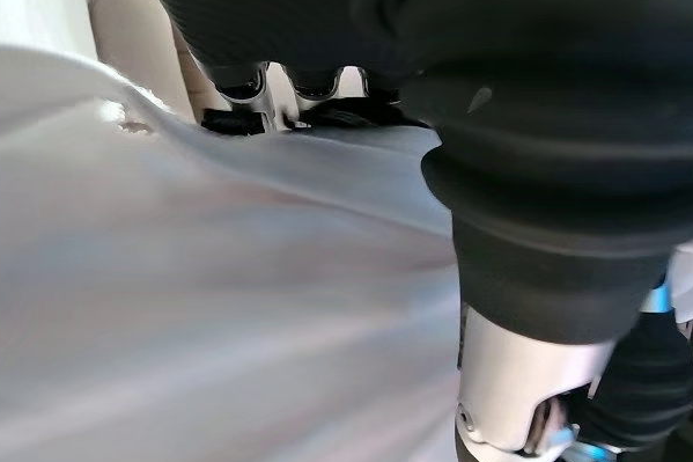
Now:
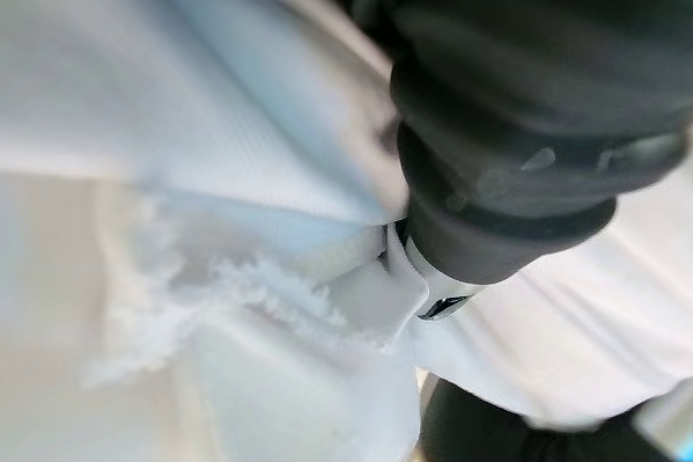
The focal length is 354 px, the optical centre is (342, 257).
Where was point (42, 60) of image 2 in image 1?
out of view
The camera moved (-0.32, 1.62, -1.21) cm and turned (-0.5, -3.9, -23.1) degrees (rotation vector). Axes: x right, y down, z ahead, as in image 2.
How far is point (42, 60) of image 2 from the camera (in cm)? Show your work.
Match in image 1: out of view, so can't triangulate
Depth ~ 6.5 cm
